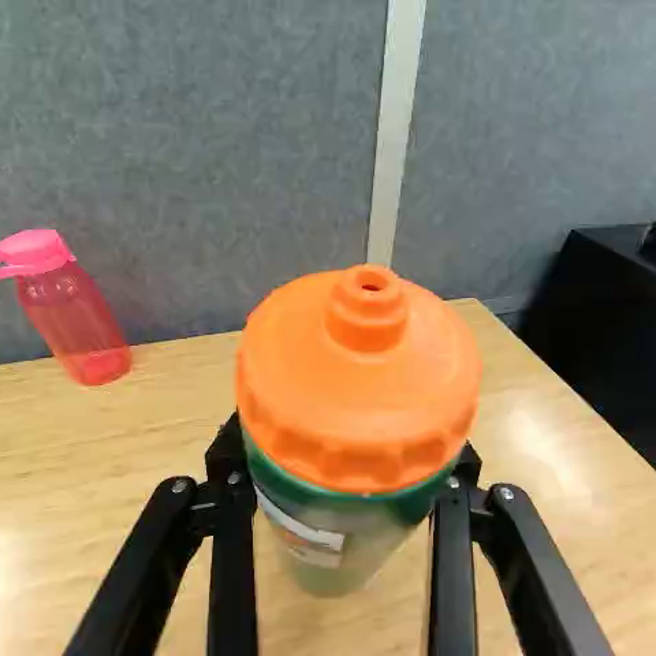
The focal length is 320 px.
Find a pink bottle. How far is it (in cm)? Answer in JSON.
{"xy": [60, 297], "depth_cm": 31.6}
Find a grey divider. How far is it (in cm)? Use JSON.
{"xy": [190, 140], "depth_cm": 34.5}
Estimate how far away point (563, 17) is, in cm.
36.3
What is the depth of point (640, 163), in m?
0.521
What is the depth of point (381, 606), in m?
0.235
